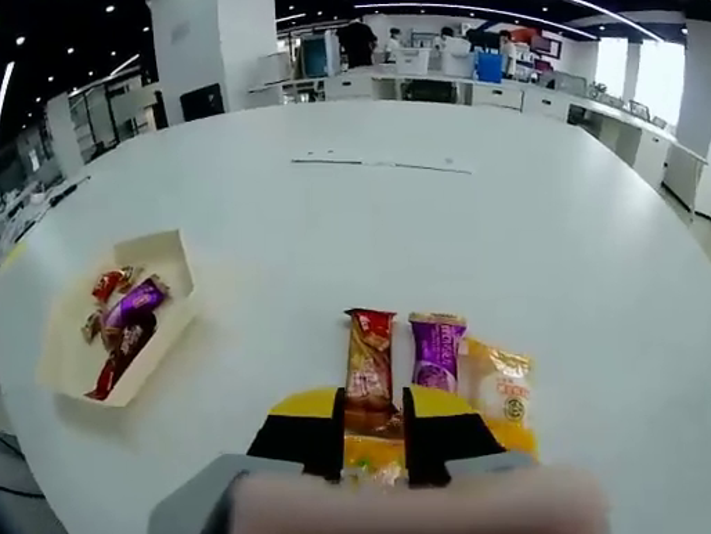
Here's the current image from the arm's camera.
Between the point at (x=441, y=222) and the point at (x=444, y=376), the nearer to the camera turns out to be the point at (x=444, y=376).
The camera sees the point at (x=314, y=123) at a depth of 66.3 cm.
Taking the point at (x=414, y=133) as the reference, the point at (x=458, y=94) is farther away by 205.1 cm.
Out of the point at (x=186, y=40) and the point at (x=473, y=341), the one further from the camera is the point at (x=186, y=40).
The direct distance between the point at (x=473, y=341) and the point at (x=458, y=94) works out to 323.7 cm.
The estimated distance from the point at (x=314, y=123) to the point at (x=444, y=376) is 68.0 cm.
